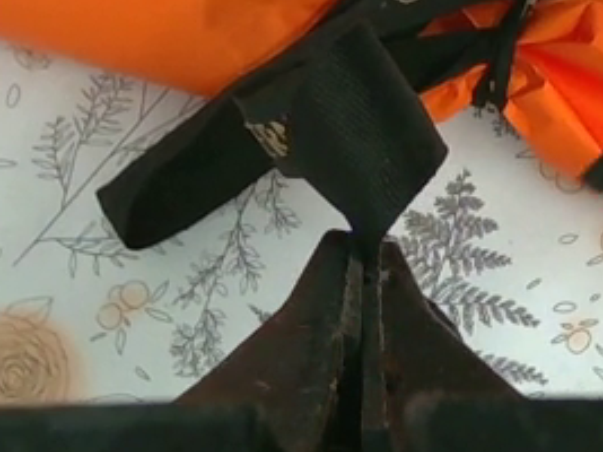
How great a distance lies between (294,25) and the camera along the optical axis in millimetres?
269

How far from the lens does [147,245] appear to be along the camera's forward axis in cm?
29.6

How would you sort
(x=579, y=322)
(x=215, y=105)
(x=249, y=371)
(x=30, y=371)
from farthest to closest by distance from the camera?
(x=30, y=371)
(x=579, y=322)
(x=215, y=105)
(x=249, y=371)

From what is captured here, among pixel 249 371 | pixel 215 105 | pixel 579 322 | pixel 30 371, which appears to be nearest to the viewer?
pixel 249 371

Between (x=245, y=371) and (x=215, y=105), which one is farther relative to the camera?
(x=215, y=105)

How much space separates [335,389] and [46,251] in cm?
24.0

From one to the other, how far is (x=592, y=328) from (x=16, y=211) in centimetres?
19.6

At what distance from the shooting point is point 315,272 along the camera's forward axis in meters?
0.12

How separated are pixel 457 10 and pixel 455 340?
0.558 feet

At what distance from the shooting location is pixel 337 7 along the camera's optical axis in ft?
0.85

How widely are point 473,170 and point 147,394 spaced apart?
0.421 feet

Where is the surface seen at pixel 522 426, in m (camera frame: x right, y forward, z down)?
(0.008, 0.034, 0.007)

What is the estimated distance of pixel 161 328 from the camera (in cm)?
29.7

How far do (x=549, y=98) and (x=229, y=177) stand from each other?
10.0cm

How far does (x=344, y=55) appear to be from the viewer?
13.4cm

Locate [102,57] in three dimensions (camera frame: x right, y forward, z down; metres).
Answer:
(-0.063, 0.283, -0.054)

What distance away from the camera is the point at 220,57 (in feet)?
0.87

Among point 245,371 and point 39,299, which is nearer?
point 245,371

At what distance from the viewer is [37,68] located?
0.32 meters

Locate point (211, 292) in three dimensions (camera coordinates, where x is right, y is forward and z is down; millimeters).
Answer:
(-29, 296, 21)

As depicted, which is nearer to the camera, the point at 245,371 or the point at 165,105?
the point at 245,371

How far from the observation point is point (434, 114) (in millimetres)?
267
